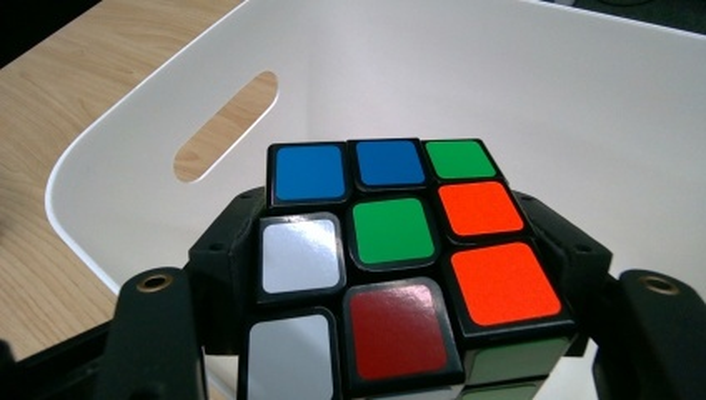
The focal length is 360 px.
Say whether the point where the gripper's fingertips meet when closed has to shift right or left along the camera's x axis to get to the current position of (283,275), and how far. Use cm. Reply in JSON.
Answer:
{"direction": "left", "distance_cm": 2.3}

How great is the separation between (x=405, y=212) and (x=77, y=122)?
0.428 m

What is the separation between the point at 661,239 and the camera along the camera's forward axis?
194 millimetres

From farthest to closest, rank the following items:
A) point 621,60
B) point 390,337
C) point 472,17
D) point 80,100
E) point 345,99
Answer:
point 80,100
point 345,99
point 472,17
point 621,60
point 390,337

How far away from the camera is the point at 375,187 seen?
0.287 feet

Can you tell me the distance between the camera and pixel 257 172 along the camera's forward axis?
0.237 m

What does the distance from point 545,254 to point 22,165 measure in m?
0.459

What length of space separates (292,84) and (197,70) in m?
0.068

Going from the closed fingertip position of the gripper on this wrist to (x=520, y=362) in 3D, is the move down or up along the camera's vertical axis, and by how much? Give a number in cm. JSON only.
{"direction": "down", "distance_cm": 2.4}

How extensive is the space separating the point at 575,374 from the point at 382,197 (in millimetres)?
195

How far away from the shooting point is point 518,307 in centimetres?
6.7

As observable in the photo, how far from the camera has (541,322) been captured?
0.213ft

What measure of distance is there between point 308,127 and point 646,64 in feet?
0.628

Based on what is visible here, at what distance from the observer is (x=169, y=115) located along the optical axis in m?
0.170

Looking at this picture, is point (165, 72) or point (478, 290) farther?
point (165, 72)

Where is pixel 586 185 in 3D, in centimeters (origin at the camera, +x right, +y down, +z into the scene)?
(13.1, -0.8, 20.1)

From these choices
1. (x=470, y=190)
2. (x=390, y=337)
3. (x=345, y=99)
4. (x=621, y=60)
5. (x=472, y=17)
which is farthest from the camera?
(x=345, y=99)

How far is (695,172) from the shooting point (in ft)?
0.537

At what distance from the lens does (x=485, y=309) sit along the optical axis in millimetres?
67

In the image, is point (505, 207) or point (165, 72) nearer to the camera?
point (505, 207)

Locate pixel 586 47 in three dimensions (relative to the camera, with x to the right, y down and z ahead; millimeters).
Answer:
(101, -66, 155)

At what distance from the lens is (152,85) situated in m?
0.158

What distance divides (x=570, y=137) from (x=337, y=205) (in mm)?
159

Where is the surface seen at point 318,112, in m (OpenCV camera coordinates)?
(-0.024, -0.063, 0.260)

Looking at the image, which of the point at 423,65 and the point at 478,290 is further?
the point at 423,65

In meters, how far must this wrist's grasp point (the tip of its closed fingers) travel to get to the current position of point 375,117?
0.162

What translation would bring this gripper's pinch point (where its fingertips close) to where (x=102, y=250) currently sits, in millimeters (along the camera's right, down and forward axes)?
(-103, 13, 23)
